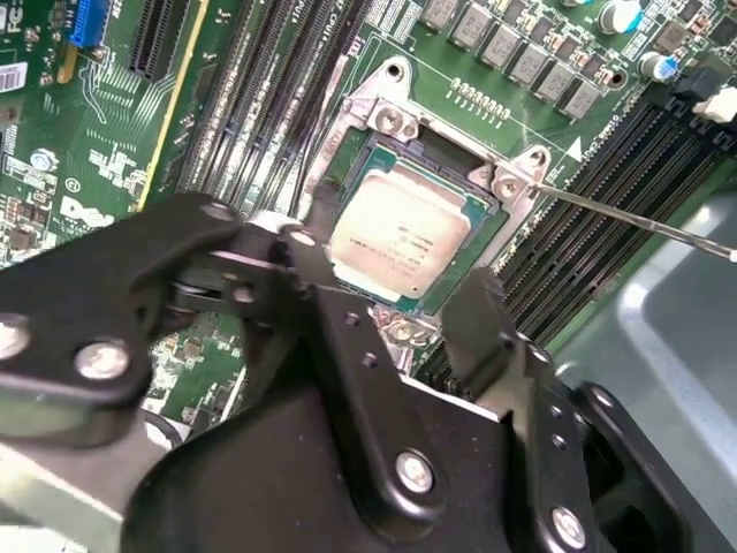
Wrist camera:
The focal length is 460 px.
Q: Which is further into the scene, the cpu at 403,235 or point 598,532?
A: The cpu at 403,235 lies farther out.
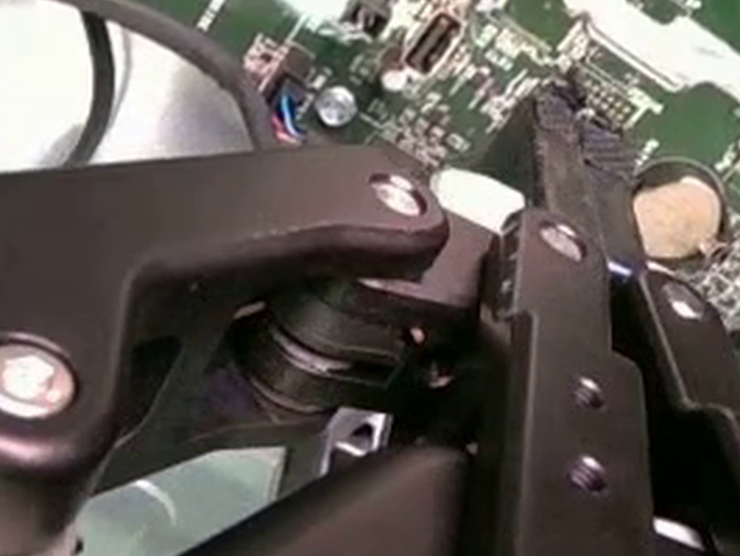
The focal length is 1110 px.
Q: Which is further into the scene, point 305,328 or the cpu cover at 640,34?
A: The cpu cover at 640,34 lies farther out.
